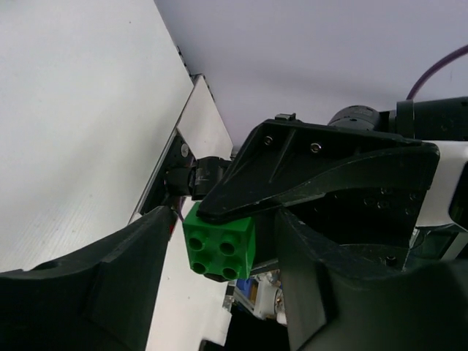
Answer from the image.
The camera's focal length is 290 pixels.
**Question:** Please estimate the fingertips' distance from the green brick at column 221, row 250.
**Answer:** Around 0.9 in.

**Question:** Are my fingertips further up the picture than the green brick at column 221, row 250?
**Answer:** Yes.

